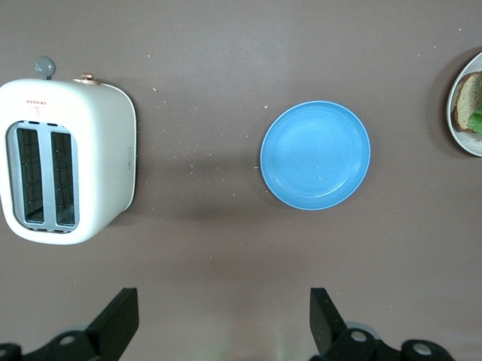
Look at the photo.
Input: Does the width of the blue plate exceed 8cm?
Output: Yes.
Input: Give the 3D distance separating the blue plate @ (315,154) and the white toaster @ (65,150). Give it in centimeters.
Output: 40.5cm.
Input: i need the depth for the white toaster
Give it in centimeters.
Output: 40.5cm.
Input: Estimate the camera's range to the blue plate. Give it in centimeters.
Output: 53.8cm.
